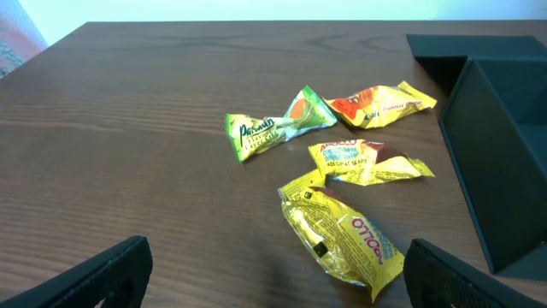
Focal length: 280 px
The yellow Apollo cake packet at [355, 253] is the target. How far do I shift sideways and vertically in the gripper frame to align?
right 5.8 centimeters, then down 7.9 centimeters

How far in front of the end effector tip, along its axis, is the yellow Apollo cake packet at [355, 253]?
7.6 centimeters

